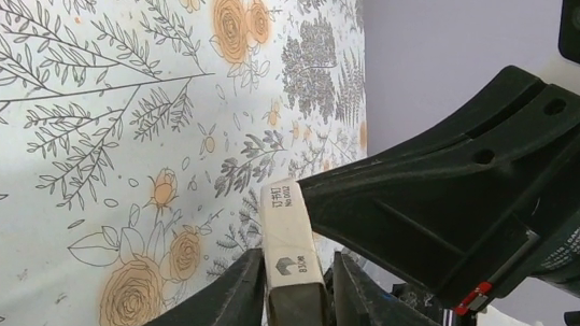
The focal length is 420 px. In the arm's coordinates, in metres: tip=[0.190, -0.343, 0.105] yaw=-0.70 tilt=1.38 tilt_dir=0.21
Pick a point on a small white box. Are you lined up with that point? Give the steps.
Small white box: at (290, 240)
Where the gripper would land if lowered straight down: (108, 253)
Gap right in the picture ≈ -0.013 m (measured parallel to the ground, though from here the point appears right of the landing spot)
Gap up in the picture ≈ 0.008 m
Picture right, in the arm's axes = (cos(yaw), sin(yaw)) = (cos(-0.70), sin(-0.70)) = (0.765, -0.644)
Picture up, in the arm's axes = (-sin(yaw), cos(yaw)) = (0.644, 0.765)
Move = gap right · picture right + gap up · picture up = -0.013 · (0.765, -0.644) + 0.008 · (0.644, 0.765) = (-0.005, 0.014) m
New position = tip + move = (0.190, -0.343) + (-0.005, 0.014) = (0.185, -0.329) m
Distance to move = √((-0.005)² + 0.014²) = 0.015 m
Lined up (within 0.02 m)? 0.015 < 0.02, so yes
